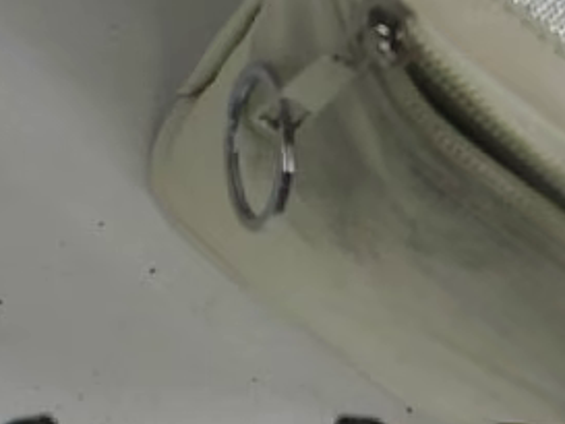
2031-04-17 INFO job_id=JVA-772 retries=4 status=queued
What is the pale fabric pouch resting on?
A light grey surface with dark specks
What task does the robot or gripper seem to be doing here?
Opening or closing a zipped pouch
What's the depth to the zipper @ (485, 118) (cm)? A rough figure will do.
Roughly 15 cm.
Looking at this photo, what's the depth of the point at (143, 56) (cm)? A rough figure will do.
29 cm from the camera.
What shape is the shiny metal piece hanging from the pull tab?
It is a round loop that looks oval from this angle.
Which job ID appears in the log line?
The job ID in the log line is JVA-772.
